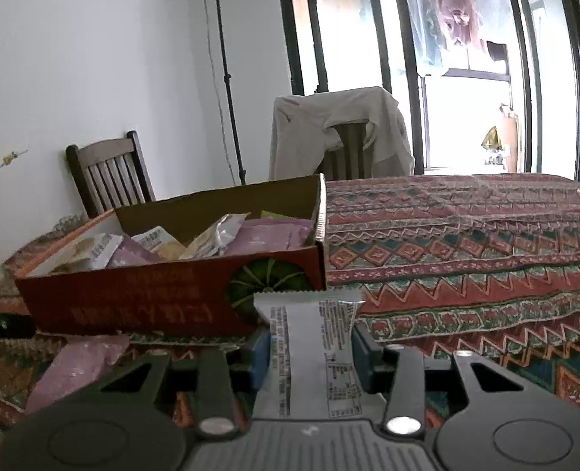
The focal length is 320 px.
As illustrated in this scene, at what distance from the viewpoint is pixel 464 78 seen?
9.485 ft

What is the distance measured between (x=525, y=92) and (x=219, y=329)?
96.70 inches

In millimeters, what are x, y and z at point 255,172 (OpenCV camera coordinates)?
(-217, -395, 1948)

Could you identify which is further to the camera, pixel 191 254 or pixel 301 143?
pixel 301 143

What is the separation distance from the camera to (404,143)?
1.064m

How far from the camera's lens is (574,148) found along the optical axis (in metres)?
1.690

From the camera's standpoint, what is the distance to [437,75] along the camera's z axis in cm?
208.8

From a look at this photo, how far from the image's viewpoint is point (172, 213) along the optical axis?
1.460 ft

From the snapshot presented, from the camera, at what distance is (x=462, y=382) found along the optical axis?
0.211 feet

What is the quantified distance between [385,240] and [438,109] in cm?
336.0

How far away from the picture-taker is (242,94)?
1.812 m

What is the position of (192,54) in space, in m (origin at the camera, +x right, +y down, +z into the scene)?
(-0.629, -1.154, 1.720)

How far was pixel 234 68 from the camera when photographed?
5.752ft

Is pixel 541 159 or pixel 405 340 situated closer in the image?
pixel 405 340

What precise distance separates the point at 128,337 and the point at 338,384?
0.634 feet

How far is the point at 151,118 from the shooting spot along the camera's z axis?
1344 millimetres

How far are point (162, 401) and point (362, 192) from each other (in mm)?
523

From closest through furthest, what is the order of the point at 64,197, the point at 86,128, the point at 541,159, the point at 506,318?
the point at 506,318
the point at 64,197
the point at 86,128
the point at 541,159

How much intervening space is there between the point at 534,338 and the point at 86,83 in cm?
132.4

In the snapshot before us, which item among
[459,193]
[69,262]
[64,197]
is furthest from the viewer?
[64,197]

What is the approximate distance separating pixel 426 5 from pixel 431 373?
2.810 meters

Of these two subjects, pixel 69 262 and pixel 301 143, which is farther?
pixel 301 143

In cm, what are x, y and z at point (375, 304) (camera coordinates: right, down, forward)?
(6.9, 5.6, 24.6)
